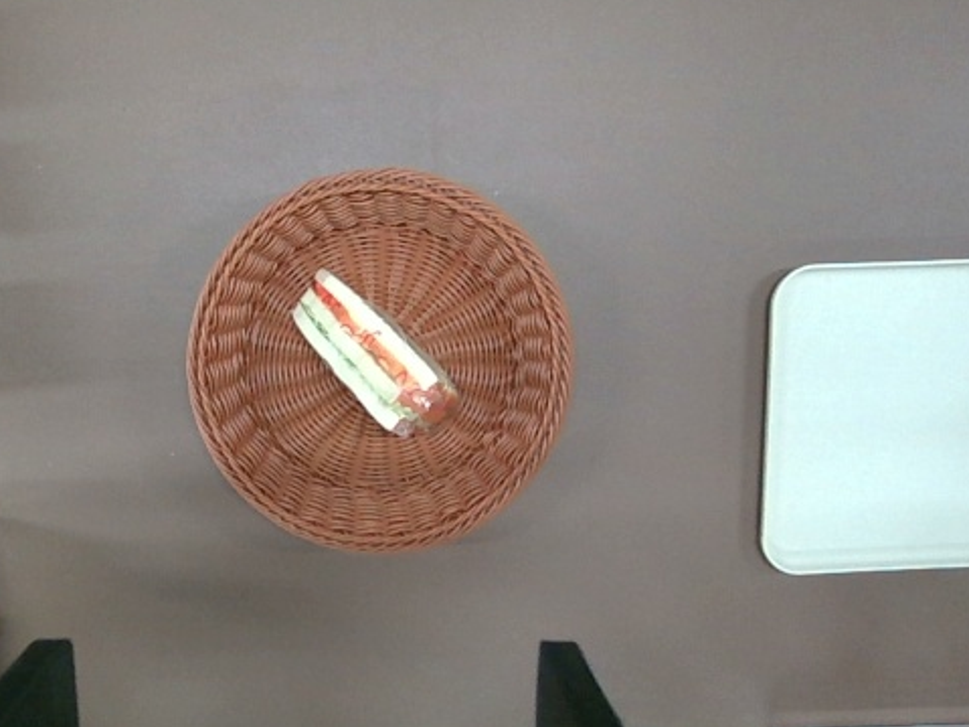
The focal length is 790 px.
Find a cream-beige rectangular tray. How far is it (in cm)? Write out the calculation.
Location: (889, 379)
Endpoints: (887, 264), (887, 568)
Span in the image = 568 - 264 = 304 px
Physical span ≈ 25.1 cm
Distance from the camera = focal length · physical span / span in the image = 790 · 25.1 / 304 = 65.2 cm
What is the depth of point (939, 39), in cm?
59.4
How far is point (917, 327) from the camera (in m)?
0.623
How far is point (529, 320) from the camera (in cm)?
57.6
